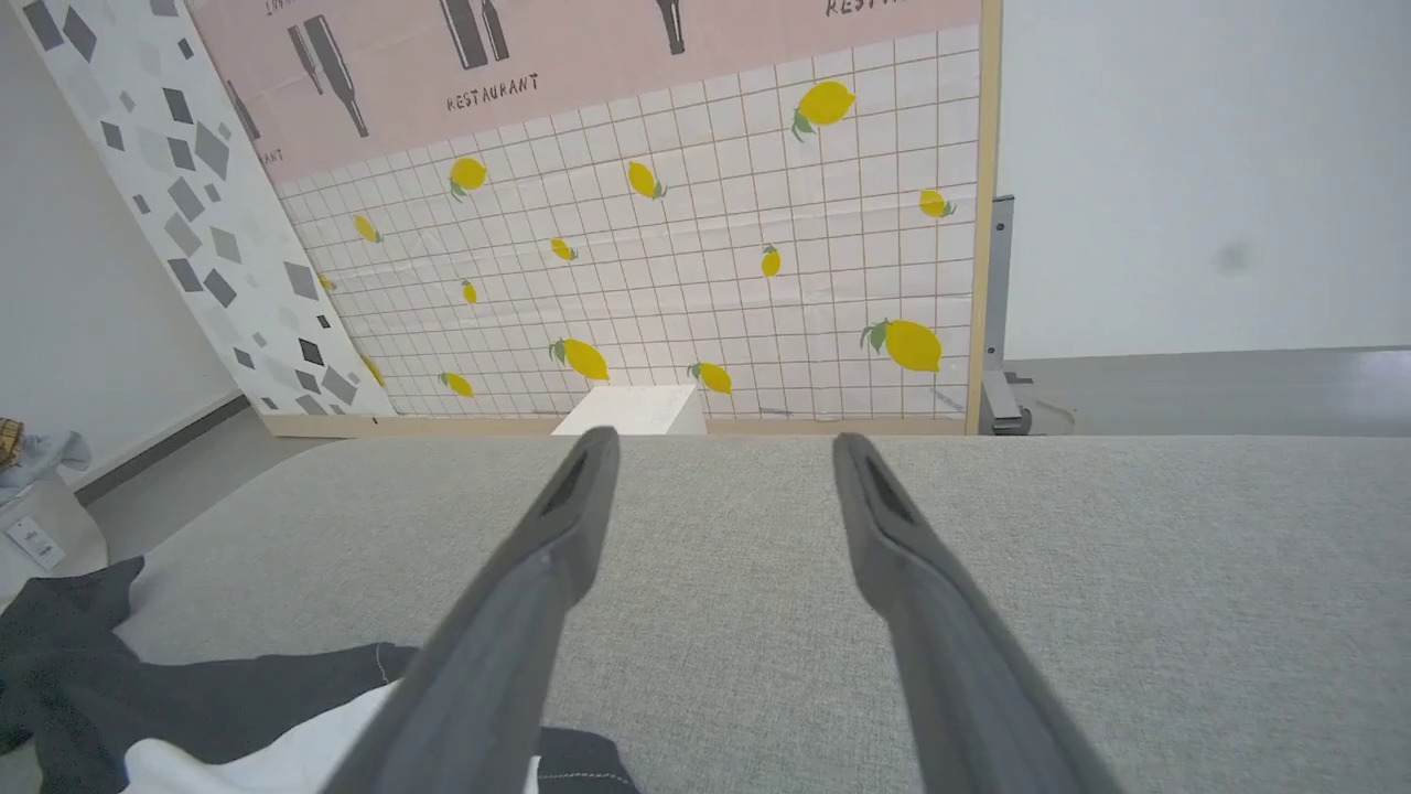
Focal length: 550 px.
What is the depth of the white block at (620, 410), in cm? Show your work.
True span ≈ 24.0 cm
Edge pixels: (571, 411), (701, 409)
Span in pixels = √((701 − 571)² + (411 − 409)²) = 130 px
Distance from the camera = focal length × true span / span in pixels = 550 × 24.0 / 130 = 101.5 cm
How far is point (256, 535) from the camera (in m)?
0.438
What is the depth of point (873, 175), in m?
0.729
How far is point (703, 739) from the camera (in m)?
0.221
